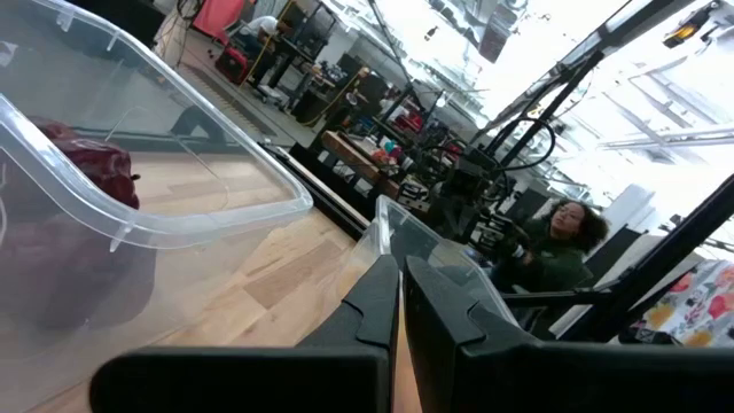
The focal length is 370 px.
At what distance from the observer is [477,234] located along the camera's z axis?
583 millimetres

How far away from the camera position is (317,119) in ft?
18.12

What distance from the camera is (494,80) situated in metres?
4.87

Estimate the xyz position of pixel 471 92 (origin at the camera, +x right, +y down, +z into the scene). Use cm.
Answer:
(137.3, -157.0, 495.8)

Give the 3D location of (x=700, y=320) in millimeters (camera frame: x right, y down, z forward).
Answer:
(2370, 795, 2632)

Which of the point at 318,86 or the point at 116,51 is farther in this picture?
the point at 318,86

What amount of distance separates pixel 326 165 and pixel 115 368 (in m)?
1.81

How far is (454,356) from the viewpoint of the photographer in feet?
0.20

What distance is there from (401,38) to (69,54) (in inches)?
205.22

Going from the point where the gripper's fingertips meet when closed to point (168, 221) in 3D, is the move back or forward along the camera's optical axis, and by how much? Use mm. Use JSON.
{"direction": "forward", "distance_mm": 43}

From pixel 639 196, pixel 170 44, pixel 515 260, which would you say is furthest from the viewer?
pixel 639 196

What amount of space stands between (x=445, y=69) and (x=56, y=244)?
529.3 cm

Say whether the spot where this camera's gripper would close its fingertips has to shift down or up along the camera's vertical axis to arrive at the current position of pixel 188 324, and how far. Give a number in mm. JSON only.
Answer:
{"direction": "down", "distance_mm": 79}

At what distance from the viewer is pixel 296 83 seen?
5402mm

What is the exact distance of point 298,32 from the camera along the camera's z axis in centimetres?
520.7

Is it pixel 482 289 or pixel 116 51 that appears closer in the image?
pixel 116 51

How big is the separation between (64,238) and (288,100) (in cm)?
567.9

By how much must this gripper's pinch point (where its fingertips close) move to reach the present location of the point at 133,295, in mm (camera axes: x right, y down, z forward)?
(-141, 29, 95)

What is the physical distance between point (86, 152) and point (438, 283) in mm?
269

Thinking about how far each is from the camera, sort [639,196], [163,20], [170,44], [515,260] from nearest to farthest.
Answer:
[515,260] < [163,20] < [170,44] < [639,196]

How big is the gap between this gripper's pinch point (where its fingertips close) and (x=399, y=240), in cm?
45.2

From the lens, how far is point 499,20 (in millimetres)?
4675

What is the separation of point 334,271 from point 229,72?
556.9cm

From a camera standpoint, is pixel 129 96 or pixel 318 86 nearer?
pixel 129 96

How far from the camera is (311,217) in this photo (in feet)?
2.32

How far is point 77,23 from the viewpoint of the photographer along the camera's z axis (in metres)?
0.30

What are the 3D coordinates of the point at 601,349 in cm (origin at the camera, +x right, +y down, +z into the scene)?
(2.3, 1.4, 3.6)
